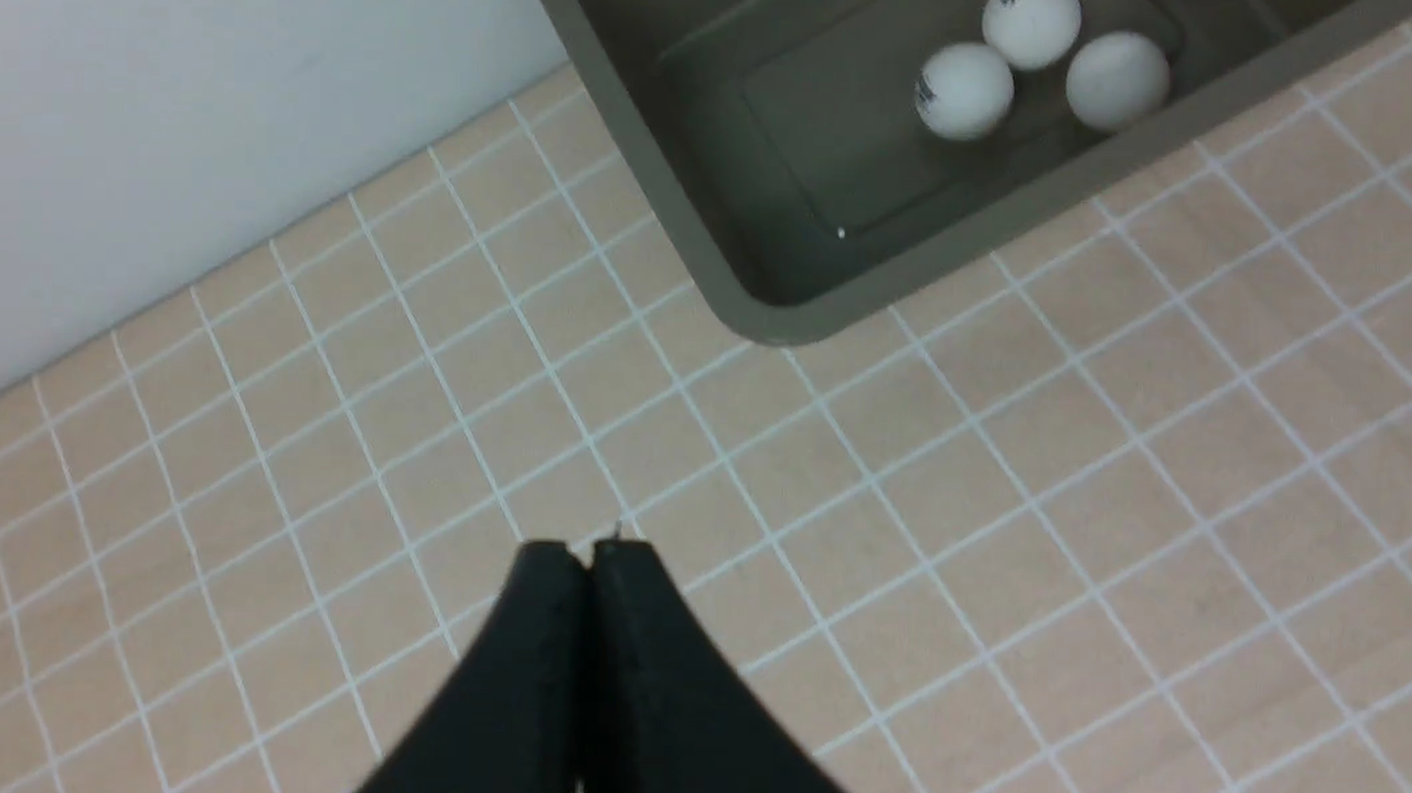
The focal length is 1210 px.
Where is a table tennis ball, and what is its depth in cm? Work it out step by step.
Location: (962, 98)
Opposite edges: (928, 127), (998, 57)
Size in the image = √((998 − 928)² + (127 − 57)²) = 99 px
Real size ≈ 4.0 cm
Depth = focal length × real size / size in the image = 1210 × 4.0 / 99 = 48.9 cm
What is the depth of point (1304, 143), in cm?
50.2
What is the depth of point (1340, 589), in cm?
44.5
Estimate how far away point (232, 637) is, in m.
0.560
